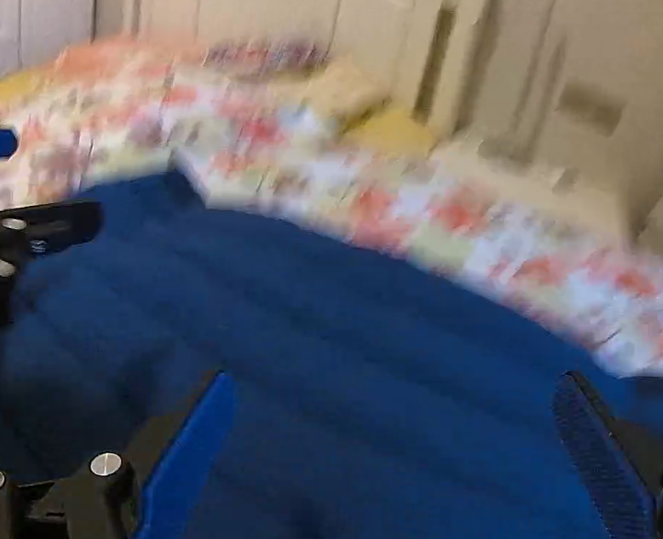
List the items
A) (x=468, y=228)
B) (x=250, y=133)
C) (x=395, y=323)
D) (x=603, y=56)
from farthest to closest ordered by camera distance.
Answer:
(x=603, y=56) > (x=250, y=133) > (x=468, y=228) > (x=395, y=323)

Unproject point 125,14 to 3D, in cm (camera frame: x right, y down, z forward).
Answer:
(-101.5, -117.7, 169.6)

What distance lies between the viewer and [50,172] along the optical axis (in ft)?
1.34

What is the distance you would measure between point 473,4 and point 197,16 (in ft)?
3.53

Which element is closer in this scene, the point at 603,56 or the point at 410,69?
the point at 603,56

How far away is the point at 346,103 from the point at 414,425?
3.258 feet

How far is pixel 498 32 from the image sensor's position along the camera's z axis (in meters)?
1.06

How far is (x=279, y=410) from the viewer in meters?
0.24

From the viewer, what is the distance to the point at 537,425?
240 mm

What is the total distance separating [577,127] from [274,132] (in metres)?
0.93

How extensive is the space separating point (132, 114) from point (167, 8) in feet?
4.73

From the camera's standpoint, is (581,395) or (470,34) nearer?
(581,395)

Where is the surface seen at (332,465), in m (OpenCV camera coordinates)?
(-0.001, 0.100, 0.214)

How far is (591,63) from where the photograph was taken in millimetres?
971

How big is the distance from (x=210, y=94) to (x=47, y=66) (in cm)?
131.8

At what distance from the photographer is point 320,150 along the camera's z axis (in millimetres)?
582

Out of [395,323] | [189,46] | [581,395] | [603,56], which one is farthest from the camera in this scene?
[189,46]

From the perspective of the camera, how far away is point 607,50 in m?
0.93

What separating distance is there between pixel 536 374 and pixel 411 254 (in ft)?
0.59

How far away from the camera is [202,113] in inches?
21.86

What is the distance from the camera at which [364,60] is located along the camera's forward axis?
4.183 feet

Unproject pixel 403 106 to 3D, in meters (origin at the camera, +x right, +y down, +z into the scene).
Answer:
(0.211, -0.496, 1.280)

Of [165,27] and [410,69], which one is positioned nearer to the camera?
[410,69]
